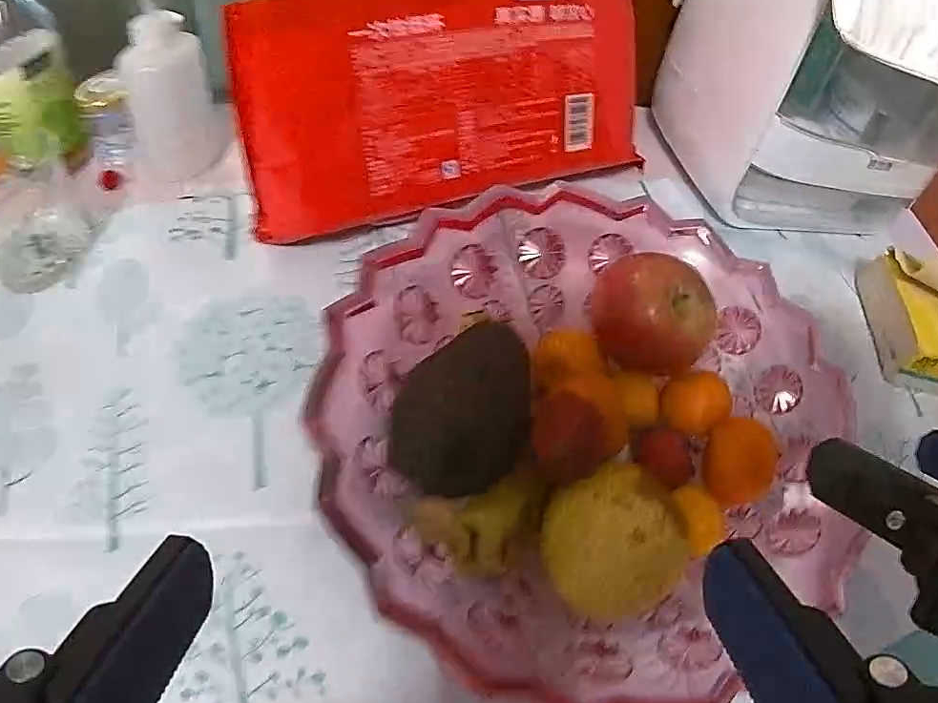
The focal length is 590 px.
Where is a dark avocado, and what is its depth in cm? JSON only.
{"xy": [462, 407], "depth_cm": 22.7}
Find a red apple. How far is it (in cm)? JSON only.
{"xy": [653, 304], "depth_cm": 26.5}
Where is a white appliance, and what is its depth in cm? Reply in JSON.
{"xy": [796, 133], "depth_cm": 31.8}
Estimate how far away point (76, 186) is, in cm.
37.8
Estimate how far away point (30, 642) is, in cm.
21.6
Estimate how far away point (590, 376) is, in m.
0.27
